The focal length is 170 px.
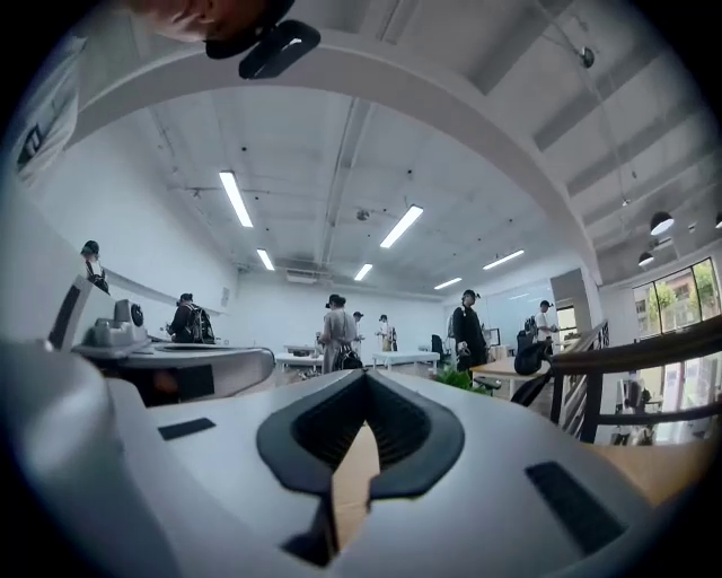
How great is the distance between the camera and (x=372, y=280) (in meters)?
6.34

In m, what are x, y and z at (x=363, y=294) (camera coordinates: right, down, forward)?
(-0.029, 0.249, 6.221)

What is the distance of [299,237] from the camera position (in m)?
4.19

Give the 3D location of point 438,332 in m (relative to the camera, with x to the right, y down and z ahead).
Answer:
(3.014, 1.851, 6.560)

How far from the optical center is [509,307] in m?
4.33

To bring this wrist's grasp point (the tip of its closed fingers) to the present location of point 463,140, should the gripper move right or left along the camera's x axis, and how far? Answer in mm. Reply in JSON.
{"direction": "right", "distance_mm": 582}

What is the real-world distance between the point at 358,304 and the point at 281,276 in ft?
9.59

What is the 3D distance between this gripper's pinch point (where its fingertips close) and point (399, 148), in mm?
2991

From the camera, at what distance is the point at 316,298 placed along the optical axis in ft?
19.26

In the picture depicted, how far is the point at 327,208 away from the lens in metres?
3.17

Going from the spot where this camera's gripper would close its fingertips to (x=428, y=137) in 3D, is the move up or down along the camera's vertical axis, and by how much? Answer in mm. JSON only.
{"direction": "up", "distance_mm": 2208}

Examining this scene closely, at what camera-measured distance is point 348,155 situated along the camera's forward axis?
2125 millimetres

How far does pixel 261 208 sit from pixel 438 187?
3.56 metres

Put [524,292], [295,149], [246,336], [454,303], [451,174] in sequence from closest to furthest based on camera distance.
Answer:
[295,149] < [451,174] < [524,292] < [246,336] < [454,303]

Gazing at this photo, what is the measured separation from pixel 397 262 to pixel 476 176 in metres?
3.75

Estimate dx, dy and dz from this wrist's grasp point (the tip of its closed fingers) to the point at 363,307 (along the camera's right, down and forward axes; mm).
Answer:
(-22, 680, 5991)

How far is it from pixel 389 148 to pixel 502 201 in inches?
105.36

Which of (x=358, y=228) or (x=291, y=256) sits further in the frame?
(x=291, y=256)

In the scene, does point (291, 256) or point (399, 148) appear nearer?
point (399, 148)

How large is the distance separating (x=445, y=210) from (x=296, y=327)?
18.023 feet

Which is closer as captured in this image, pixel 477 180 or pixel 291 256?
pixel 477 180

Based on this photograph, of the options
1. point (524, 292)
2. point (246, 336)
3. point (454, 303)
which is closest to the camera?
point (524, 292)

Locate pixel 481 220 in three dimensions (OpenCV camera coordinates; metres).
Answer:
(2.822, -1.615, 3.522)

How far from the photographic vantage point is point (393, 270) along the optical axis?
6.57 m

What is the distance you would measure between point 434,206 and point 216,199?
452.3 centimetres

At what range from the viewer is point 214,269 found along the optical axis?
387.2cm

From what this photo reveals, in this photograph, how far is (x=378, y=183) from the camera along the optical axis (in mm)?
2803
